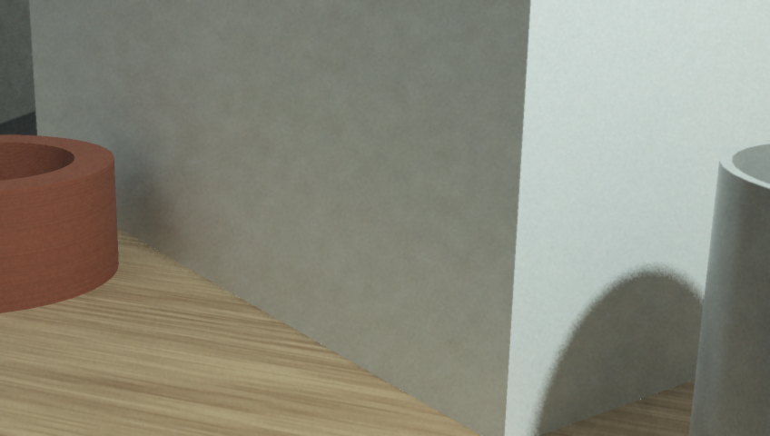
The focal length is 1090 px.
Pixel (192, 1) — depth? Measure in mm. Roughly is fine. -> 438 millimetres
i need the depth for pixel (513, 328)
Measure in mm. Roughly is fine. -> 313 millimetres
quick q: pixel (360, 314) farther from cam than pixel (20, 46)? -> no
